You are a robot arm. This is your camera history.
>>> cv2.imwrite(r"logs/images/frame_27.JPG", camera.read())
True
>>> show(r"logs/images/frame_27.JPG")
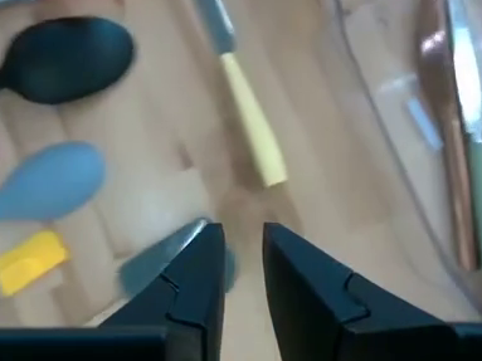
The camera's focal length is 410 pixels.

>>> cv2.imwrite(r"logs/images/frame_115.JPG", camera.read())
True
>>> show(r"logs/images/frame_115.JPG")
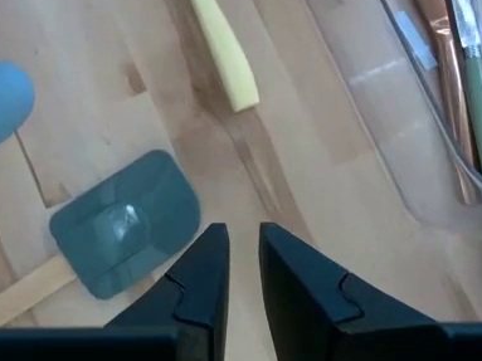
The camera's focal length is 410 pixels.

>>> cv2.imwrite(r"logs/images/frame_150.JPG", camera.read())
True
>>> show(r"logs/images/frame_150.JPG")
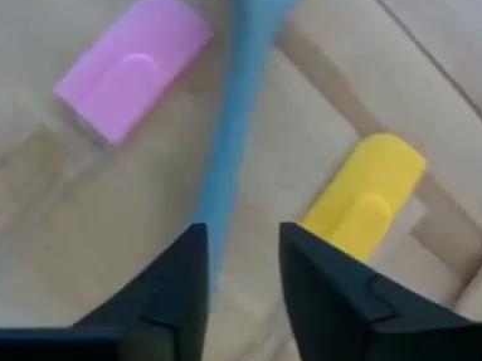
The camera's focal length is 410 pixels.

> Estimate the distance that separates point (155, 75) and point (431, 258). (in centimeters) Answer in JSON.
{"value_cm": 14.1}
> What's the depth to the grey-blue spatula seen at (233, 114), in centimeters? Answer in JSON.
{"value_cm": 16.3}
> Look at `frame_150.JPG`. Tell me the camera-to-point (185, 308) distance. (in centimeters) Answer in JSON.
{"value_cm": 6.5}
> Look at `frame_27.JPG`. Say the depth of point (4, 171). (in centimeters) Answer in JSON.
{"value_cm": 31.8}
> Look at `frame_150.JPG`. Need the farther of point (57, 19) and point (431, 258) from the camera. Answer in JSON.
{"value": "point (431, 258)"}
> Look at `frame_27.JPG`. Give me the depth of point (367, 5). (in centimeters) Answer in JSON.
{"value_cm": 33.0}
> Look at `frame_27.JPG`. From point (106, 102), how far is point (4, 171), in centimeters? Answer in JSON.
{"value_cm": 10.0}
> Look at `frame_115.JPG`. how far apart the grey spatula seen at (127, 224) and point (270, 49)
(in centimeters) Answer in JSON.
{"value_cm": 14.5}
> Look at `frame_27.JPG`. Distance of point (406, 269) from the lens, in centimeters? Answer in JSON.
{"value_cm": 32.0}
